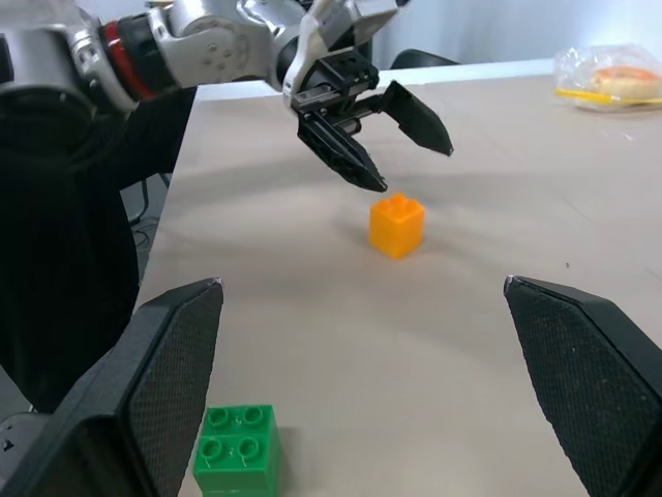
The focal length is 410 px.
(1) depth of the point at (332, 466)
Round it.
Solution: I'd estimate 19 cm.
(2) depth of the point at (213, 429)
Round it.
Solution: I'd estimate 18 cm.
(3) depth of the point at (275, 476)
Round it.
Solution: I'd estimate 18 cm.
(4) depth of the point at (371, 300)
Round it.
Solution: I'd estimate 28 cm.
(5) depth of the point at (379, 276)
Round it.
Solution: I'd estimate 30 cm.
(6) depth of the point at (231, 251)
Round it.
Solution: I'd estimate 33 cm.
